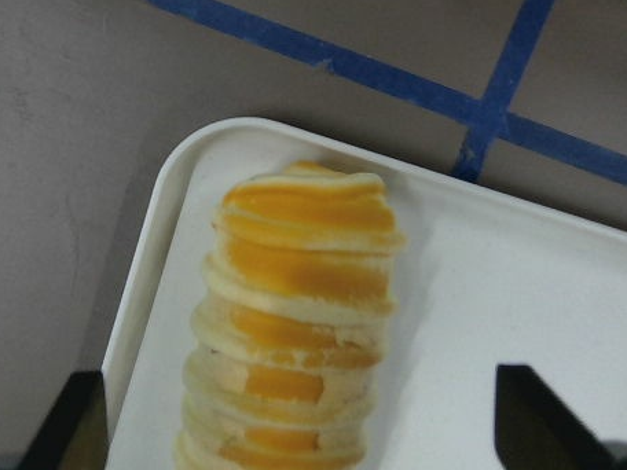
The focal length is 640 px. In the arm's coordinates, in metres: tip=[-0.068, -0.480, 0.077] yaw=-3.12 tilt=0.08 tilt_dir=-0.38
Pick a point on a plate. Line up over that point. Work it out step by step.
Plate: at (508, 278)
Where the gripper would land: (297, 329)
Error right in the image: about 0.078 m
Error up in the image: about 0.005 m
Image right, in the arm's axes = (cos(yaw), sin(yaw)) = (cos(-3.12), sin(-3.12)) = (-1.000, -0.022)
Image up, in the arm's axes = (-sin(yaw), cos(yaw)) = (0.022, -1.000)
Move = error right * image right + error up * image up = 0.078 * (-1.000, -0.022) + 0.005 * (0.022, -1.000) = (-0.078, -0.007) m
Goal = tip + move = (-0.068, -0.480) + (-0.078, -0.007) = (-0.146, -0.487) m
Distance to move = sqrt((-0.078)^2 + (-0.007)^2) = 0.078 m
Lined up before the move (within 0.02 m)? 0.078 >= 0.02, so no
